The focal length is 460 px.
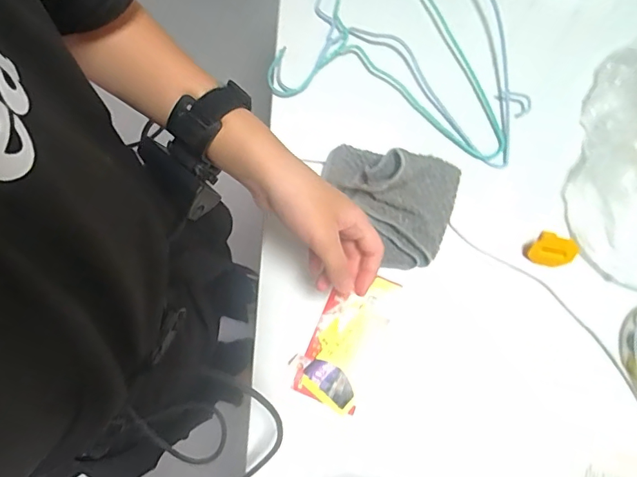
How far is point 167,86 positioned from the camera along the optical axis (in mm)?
319

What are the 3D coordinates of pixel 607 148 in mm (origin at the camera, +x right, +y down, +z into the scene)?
(305, -95, 489)

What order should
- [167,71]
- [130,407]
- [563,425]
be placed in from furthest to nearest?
[563,425], [130,407], [167,71]

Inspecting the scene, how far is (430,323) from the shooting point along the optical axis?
476 millimetres

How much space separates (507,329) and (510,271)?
0.201ft

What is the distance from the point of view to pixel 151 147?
35.9 cm

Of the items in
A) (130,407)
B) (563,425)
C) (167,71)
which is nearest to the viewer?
(167,71)

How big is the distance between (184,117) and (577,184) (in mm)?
417

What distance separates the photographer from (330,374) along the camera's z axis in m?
0.46

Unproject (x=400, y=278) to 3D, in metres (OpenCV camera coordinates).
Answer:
(0.086, 0.041, 0.483)

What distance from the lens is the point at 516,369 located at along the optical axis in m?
0.47

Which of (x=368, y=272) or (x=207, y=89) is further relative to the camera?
(x=368, y=272)

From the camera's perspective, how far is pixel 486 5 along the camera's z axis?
55.3cm

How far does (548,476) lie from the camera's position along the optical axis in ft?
1.47

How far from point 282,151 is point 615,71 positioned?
1.374ft

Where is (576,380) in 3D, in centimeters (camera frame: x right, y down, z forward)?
(25.6, 14.1, 46.0)

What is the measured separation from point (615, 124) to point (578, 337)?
0.793 ft

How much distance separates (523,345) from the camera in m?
0.47

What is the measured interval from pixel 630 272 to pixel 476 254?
156 millimetres

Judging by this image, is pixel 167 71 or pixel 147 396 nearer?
pixel 167 71

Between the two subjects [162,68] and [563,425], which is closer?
[162,68]

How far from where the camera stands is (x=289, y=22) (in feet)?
2.35

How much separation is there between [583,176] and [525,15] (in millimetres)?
272
